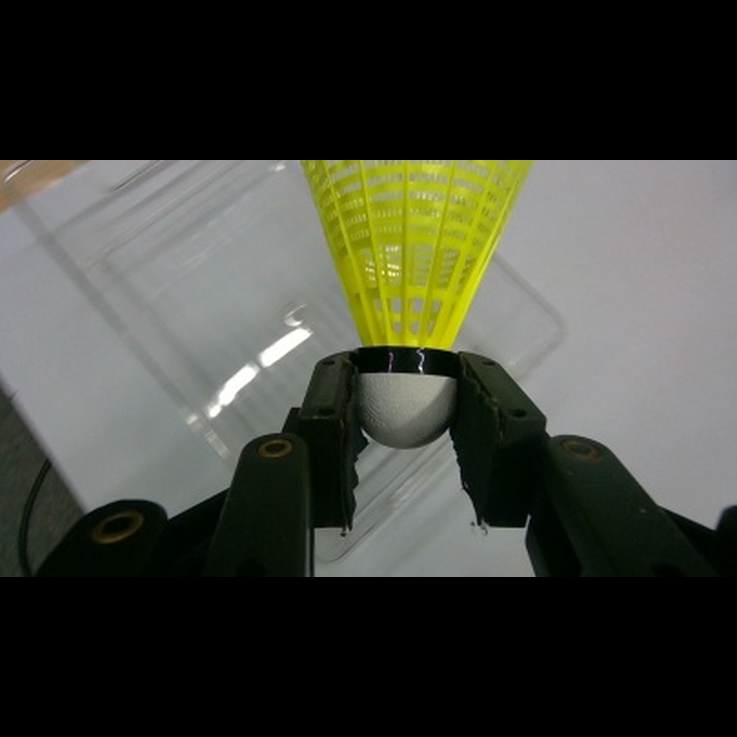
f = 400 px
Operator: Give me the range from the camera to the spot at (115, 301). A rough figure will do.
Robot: 26 cm
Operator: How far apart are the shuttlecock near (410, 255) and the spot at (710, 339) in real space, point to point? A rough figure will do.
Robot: 28 cm
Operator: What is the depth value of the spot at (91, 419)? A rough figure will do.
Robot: 24 cm
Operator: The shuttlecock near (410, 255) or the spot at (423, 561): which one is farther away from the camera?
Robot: the spot at (423, 561)
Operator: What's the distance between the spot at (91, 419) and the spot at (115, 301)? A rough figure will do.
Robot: 8 cm
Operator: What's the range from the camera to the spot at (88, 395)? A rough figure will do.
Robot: 25 cm
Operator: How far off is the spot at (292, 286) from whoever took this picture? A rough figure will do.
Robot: 27 cm
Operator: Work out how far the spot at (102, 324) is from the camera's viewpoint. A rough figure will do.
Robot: 26 cm
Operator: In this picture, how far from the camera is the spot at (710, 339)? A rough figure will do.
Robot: 27 cm
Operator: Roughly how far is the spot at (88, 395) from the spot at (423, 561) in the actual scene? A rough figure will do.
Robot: 23 cm
